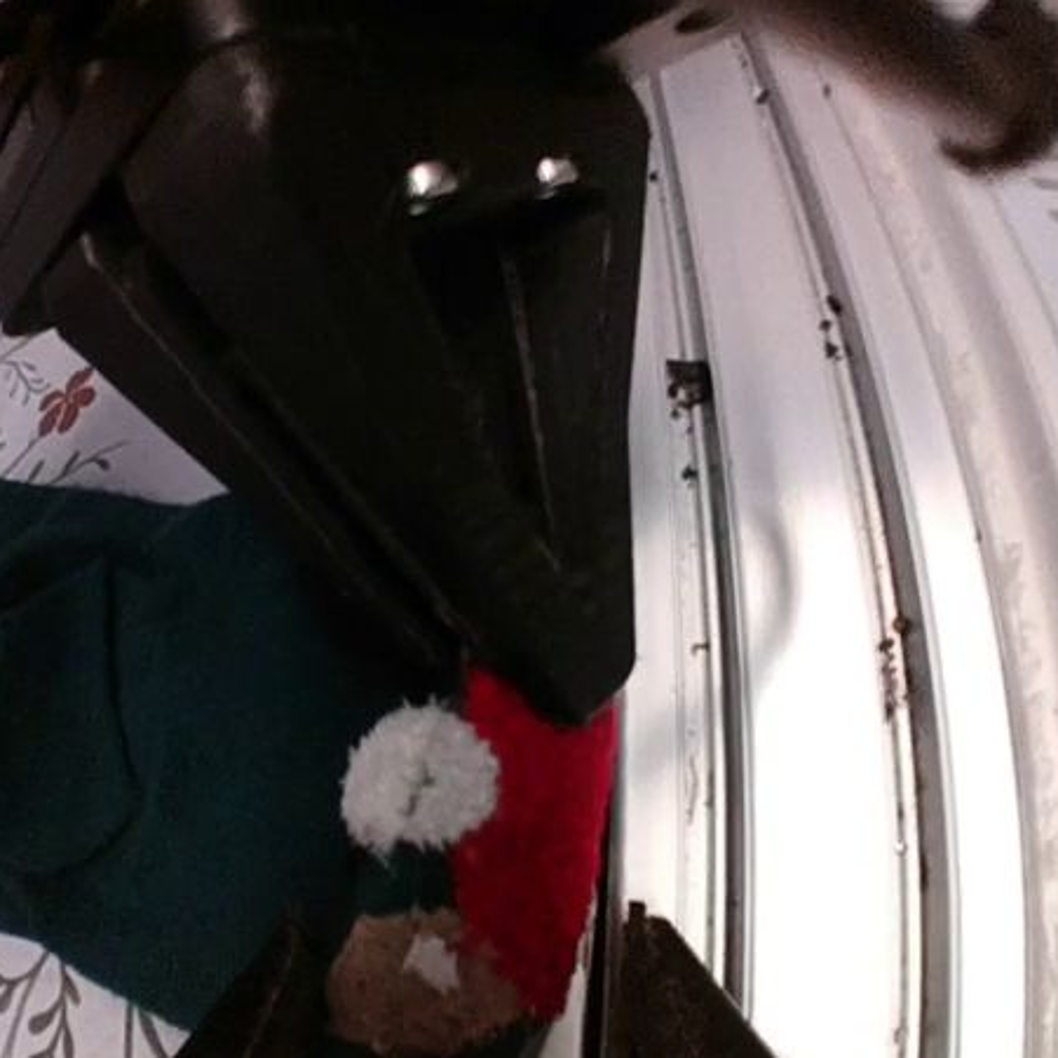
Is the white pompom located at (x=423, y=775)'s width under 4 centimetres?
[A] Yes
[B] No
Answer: A
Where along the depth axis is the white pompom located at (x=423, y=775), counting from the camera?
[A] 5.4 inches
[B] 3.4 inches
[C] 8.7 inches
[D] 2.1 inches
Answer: B
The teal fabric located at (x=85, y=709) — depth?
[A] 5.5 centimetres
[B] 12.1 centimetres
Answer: B
